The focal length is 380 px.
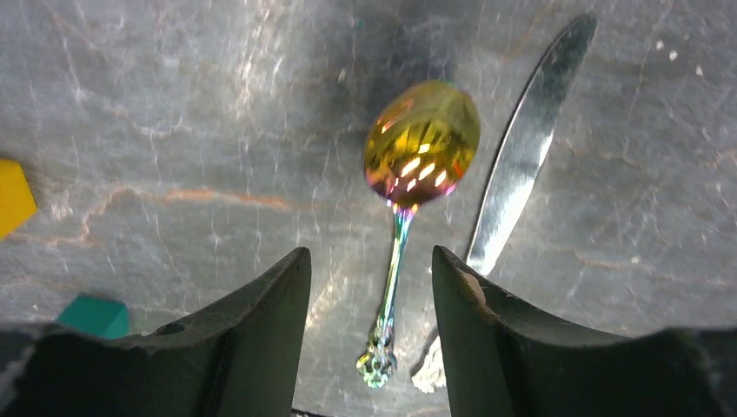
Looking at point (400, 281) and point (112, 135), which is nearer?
point (112, 135)

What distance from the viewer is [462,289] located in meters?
0.100

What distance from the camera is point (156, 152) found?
156 millimetres

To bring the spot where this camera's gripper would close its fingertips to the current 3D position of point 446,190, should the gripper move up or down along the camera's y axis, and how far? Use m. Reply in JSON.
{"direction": "up", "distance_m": 0.026}

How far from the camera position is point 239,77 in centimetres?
13.9

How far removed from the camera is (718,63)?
13.9 cm

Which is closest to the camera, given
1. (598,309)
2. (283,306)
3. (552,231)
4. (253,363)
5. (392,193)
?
(253,363)

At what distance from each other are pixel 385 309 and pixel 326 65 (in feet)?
0.428

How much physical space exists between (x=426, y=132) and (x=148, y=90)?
0.350 feet

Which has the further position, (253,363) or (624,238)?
(624,238)

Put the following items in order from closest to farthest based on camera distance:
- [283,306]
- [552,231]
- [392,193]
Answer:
[283,306] < [392,193] < [552,231]

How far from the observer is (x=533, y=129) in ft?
0.500

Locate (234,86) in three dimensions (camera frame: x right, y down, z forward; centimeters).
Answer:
(-5.3, -4.7, 14.1)

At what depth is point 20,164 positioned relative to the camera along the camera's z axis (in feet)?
0.518

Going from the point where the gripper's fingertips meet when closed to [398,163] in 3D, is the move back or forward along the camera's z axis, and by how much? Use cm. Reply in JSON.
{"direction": "back", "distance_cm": 2.3}

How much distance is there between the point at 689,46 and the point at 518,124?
0.064m

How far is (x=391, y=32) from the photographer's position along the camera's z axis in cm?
13.1

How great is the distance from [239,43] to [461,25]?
0.079m

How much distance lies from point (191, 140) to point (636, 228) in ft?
0.684

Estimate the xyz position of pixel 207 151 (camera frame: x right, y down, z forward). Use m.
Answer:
(-0.070, -0.024, 0.156)

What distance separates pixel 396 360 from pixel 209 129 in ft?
0.577

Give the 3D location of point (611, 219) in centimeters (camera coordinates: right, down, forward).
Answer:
(11.3, 0.5, 17.9)

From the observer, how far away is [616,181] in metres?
0.167

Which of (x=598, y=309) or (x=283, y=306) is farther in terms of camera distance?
(x=598, y=309)

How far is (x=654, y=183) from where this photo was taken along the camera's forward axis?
168 millimetres

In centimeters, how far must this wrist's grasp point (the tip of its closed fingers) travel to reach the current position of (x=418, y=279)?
5.8

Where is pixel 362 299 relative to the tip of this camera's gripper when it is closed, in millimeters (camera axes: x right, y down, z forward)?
(-4, 31, 57)
